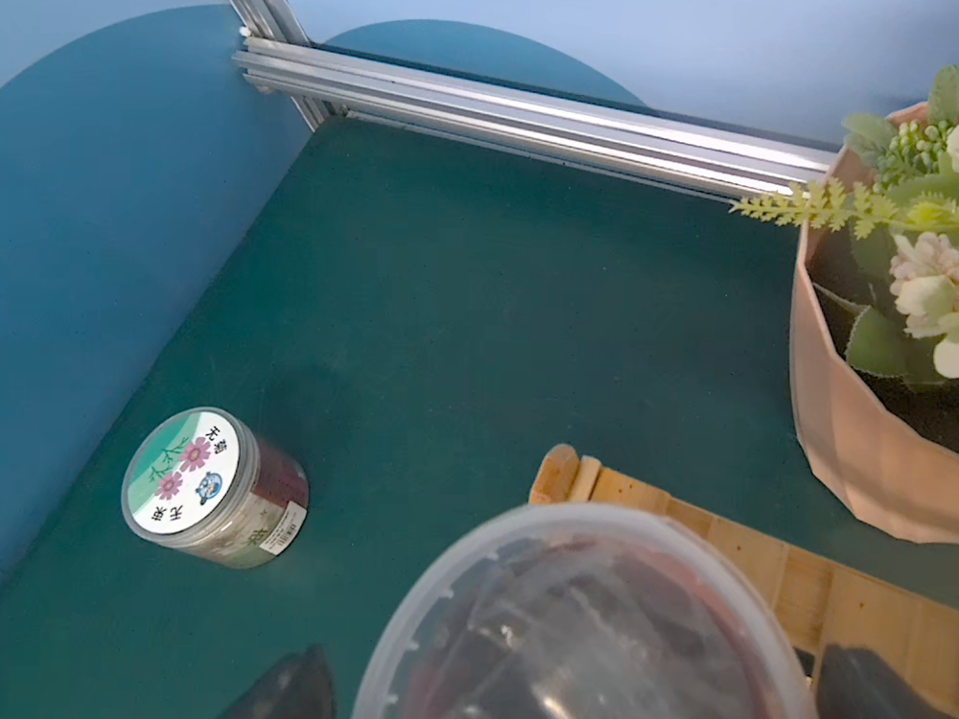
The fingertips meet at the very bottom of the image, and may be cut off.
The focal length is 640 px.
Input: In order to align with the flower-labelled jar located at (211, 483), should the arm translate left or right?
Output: Left
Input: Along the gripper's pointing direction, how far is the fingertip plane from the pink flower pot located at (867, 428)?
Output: About 17.0 cm
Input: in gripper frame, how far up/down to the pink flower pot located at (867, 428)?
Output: 7.2 cm down
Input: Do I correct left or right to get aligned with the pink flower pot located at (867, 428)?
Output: Right
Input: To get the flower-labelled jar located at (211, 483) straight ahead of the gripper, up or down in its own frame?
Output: Down
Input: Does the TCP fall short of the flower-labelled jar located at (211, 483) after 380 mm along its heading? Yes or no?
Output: No
